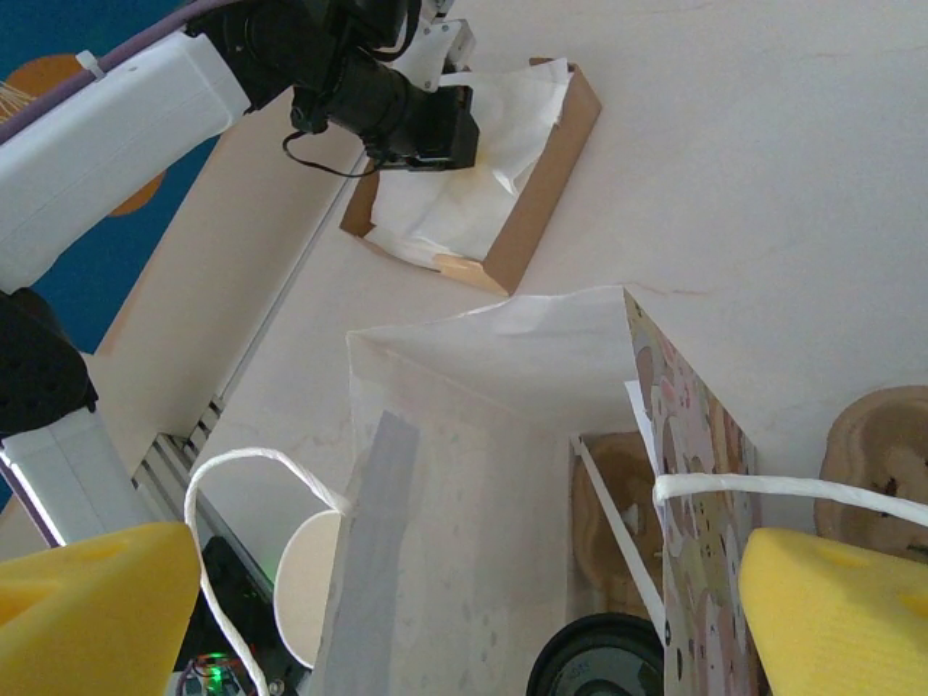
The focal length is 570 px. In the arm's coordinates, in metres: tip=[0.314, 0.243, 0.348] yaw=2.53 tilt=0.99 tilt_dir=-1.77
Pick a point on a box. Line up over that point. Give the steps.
Box: pixel (498, 274)
Where the gripper would land: (745, 583)
Offset right in the image ~ -0.153 m
Offset up in the image ~ 0.251 m
Image right, in the arm's axes = (cos(yaw), sin(yaw)) = (cos(2.53), sin(2.53)) = (-0.819, 0.574)
Image up, in the arm's axes = (-sin(yaw), cos(yaw)) = (-0.574, -0.819)
Move = offset right * image right + offset up * image up = -0.153 * (-0.819, 0.574) + 0.251 * (-0.574, -0.819) = (-0.019, -0.293) m
Target = tip + move = (0.314, 0.243) + (-0.019, -0.293) = (0.295, -0.050) m
Distance to move = sqrt((-0.019)**2 + (-0.293)**2) = 0.294 m
Lined up before the move (within 0.02 m)? 0.294 >= 0.02, so no
